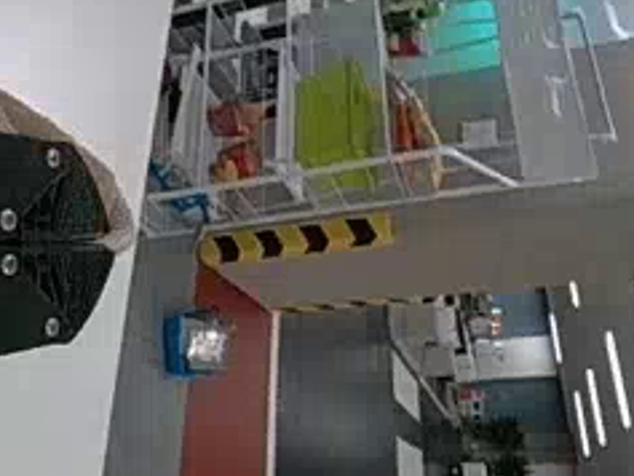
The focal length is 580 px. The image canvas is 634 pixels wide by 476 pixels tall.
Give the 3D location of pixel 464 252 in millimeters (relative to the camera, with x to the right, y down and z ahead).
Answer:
(603, 60, 2401)

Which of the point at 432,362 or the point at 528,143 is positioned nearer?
the point at 528,143

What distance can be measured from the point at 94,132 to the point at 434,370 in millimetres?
8403

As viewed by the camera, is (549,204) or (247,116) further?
(549,204)

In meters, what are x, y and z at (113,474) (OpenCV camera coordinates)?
(-0.629, 0.732, 1.775)

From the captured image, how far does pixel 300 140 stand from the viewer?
1.65m

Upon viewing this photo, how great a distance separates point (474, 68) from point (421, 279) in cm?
93.9

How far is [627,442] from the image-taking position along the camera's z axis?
757.4cm

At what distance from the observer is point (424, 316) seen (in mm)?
7202

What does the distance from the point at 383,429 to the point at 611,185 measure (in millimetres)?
4268

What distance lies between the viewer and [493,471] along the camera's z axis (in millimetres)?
12276

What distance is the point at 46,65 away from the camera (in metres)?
0.47

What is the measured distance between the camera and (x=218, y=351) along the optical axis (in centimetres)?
216.5

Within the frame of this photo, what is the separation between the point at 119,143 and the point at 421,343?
7.51m

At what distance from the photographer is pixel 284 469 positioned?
3.17 m

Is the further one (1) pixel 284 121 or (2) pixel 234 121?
(1) pixel 284 121

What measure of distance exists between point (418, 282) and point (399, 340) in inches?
176.22

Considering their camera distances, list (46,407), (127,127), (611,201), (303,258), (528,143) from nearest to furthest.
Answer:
(46,407)
(127,127)
(528,143)
(611,201)
(303,258)

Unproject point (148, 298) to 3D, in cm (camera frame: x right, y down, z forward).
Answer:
(-59.7, 21.3, 204.3)

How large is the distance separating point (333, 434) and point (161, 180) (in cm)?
285.0

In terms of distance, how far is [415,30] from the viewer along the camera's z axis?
72.75 inches

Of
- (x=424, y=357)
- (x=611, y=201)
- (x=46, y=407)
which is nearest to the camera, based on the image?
(x=46, y=407)

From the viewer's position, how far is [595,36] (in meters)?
2.35
